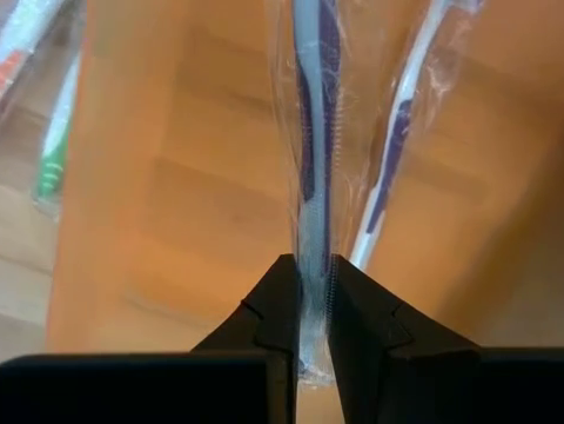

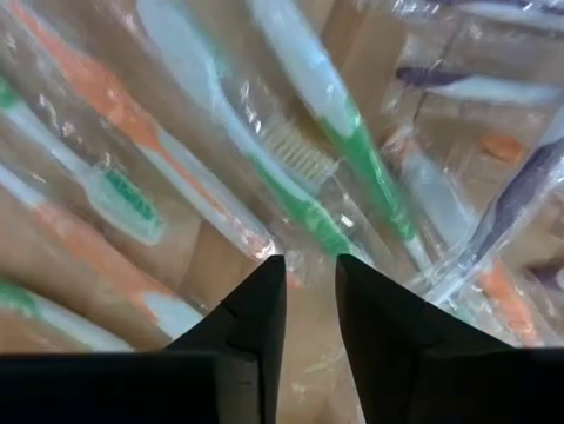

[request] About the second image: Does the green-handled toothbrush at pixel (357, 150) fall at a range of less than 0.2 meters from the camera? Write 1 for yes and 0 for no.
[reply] 1
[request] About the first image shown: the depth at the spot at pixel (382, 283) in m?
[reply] 0.199
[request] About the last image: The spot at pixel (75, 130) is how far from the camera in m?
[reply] 0.132
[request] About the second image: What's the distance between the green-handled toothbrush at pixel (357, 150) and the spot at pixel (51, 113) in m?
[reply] 0.107
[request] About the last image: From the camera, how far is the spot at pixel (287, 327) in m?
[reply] 0.163
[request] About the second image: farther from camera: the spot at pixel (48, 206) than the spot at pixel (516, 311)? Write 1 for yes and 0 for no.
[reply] 0
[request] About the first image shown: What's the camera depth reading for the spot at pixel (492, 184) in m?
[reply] 0.172
